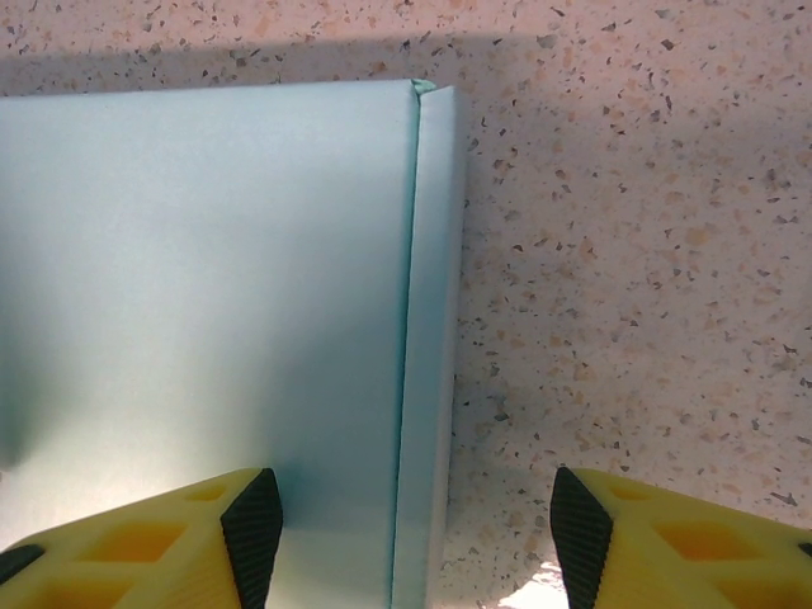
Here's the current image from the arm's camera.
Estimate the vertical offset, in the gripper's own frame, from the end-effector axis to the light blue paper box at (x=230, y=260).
3.8 centimetres up

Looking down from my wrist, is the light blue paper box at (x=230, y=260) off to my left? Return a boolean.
True

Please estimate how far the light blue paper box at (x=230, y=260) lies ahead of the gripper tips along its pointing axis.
2.2 centimetres

